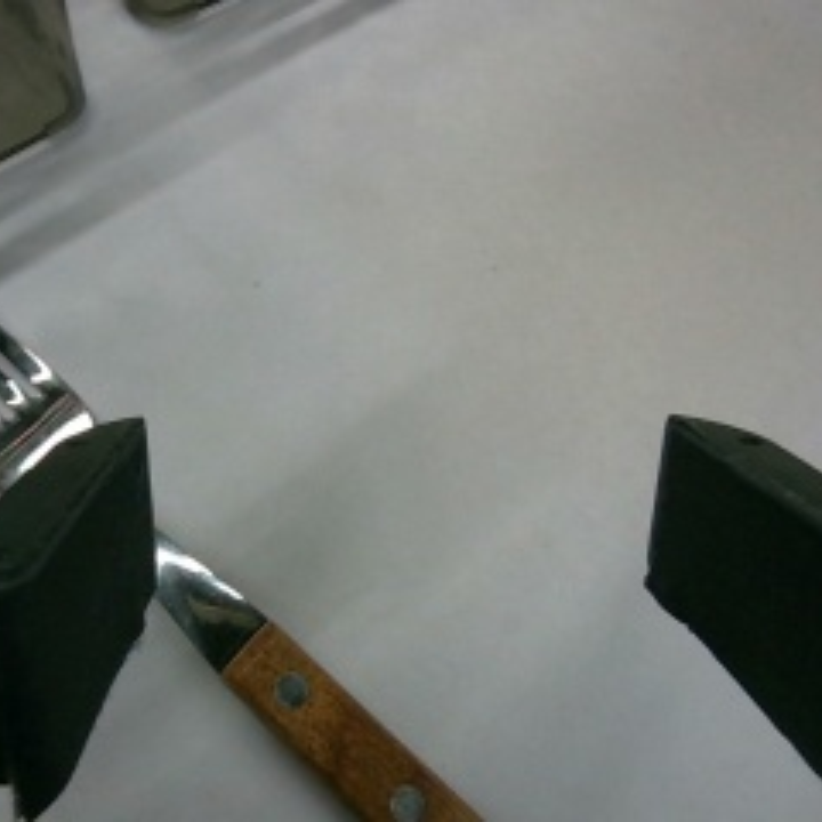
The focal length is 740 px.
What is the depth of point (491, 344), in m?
0.17
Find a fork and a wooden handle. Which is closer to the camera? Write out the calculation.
Fork: pixel (1, 405), depth ≈ 14.5 cm
Wooden handle: pixel (388, 786), depth ≈ 12.4 cm
Depths: 12.4 < 14.5
Closer to the camera: wooden handle
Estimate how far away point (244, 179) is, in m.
0.17
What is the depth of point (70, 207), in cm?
16.4
